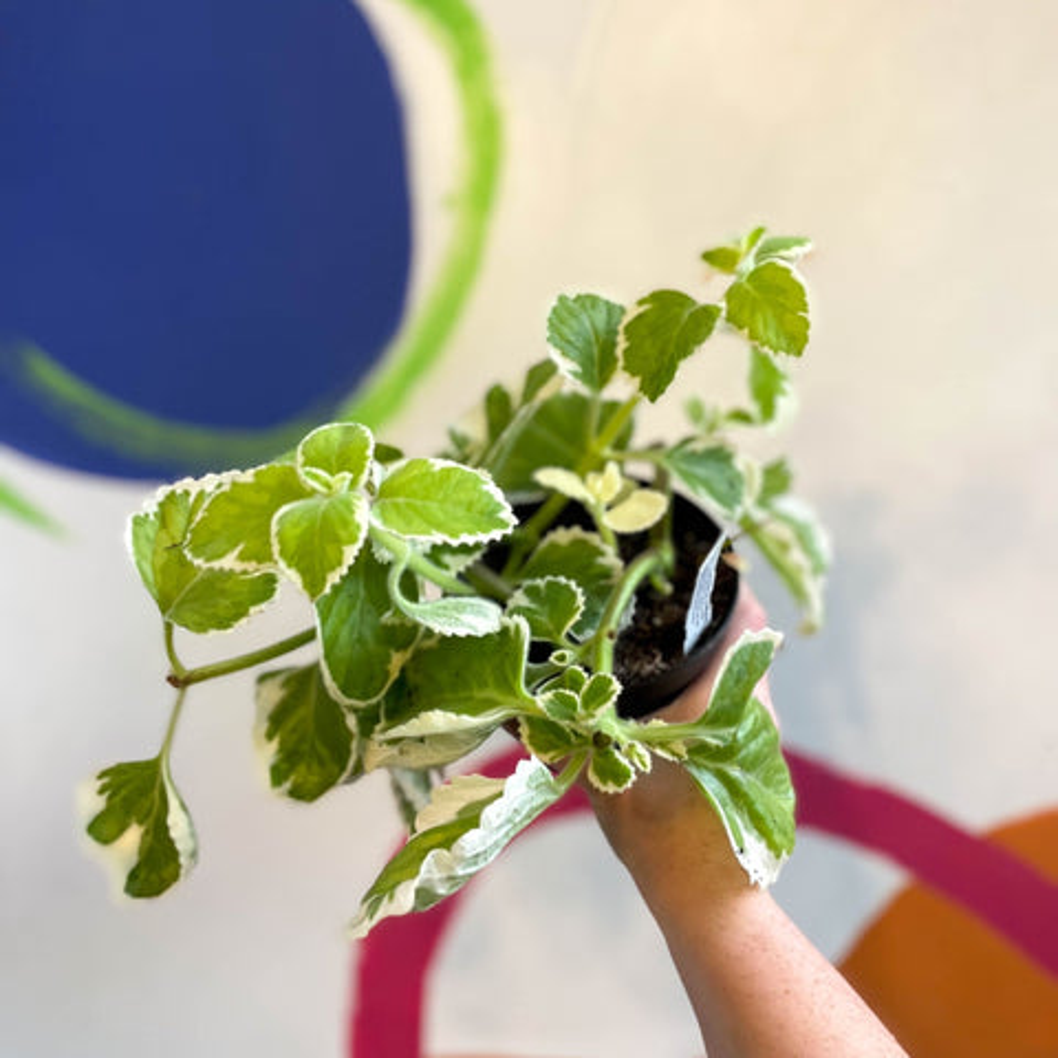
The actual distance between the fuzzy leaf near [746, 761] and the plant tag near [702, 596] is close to 6.7 cm.
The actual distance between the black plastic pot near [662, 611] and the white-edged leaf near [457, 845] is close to 20.4 cm.
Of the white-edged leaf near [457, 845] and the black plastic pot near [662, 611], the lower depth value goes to the white-edged leaf.
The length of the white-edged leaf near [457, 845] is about 9.0 cm.
